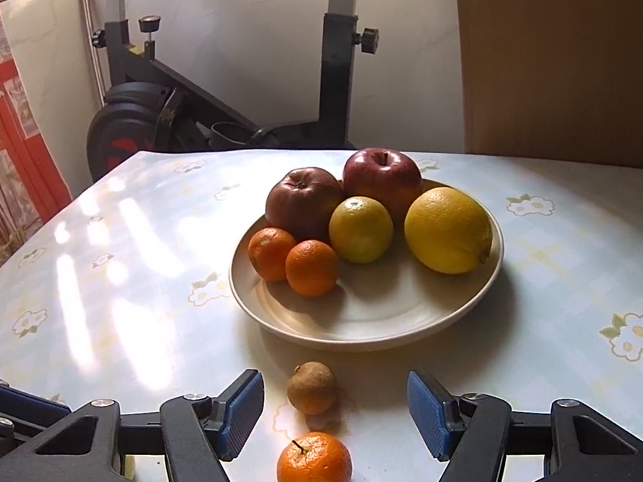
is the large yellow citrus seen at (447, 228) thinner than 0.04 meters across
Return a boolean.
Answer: false
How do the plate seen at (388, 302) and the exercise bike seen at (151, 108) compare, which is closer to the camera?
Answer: plate
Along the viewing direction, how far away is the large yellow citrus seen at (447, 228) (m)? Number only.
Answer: 0.264
